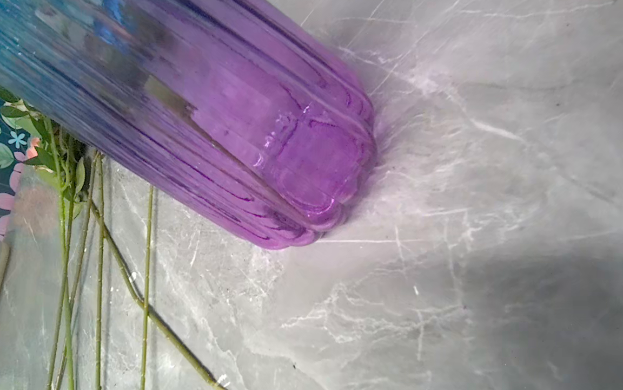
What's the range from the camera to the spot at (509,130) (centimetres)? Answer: Roughly 17.6 centimetres
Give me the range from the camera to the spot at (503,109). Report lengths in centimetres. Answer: Roughly 18.0 centimetres
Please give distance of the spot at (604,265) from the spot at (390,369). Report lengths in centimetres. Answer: Roughly 8.8 centimetres
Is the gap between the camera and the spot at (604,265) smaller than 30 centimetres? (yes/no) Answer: Yes
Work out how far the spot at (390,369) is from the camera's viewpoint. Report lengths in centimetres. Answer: Roughly 16.8 centimetres
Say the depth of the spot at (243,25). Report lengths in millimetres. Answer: Roughly 137 millimetres
